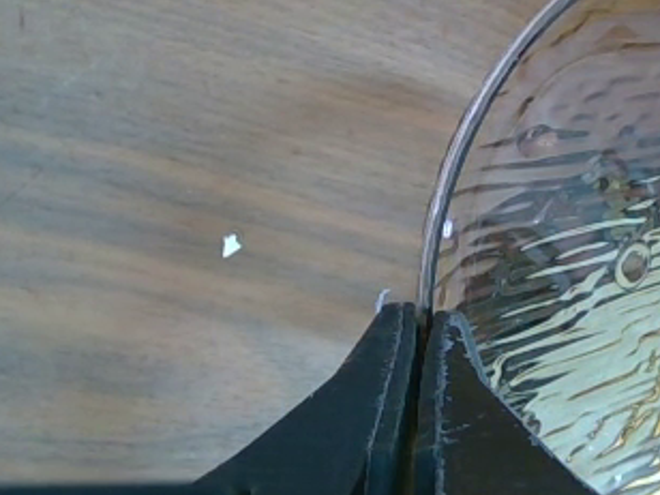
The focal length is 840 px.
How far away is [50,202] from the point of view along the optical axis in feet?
0.879

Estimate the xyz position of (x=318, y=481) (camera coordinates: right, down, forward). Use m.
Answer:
(-0.001, 0.021, 0.079)

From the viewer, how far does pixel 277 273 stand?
28.5 cm

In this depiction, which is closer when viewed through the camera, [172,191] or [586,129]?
[586,129]

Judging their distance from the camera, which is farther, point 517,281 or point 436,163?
point 436,163

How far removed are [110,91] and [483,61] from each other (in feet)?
0.420

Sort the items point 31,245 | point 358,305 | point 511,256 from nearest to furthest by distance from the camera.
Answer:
point 511,256
point 31,245
point 358,305

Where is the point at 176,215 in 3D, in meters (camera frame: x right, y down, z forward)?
(-0.047, -0.011, 0.277)

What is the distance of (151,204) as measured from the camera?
27.5 cm

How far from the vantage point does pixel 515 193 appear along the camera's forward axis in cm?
16.0

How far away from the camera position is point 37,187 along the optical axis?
26.7cm

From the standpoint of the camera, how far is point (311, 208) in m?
0.287

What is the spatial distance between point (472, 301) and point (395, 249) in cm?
13.8

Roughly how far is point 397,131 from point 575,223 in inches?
5.15

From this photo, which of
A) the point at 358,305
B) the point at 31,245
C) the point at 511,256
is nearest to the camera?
the point at 511,256

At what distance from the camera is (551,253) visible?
169mm

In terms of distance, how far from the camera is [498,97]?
15.4 cm

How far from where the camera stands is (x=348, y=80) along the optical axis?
28.7 cm

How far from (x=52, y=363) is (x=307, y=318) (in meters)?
0.078

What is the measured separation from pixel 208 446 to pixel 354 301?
20.4cm

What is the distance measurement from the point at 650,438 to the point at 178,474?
13.9 centimetres

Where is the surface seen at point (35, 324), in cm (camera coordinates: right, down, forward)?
(-8.6, 2.2, 26.9)

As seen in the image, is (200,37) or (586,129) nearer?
(586,129)
